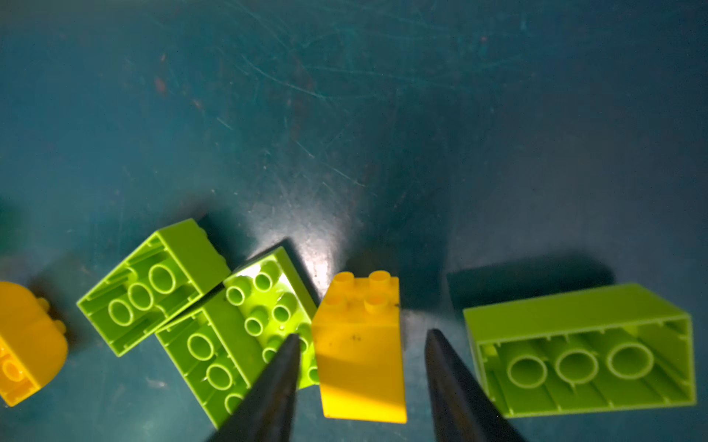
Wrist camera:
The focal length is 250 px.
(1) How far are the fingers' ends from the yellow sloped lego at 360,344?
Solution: 18 millimetres.
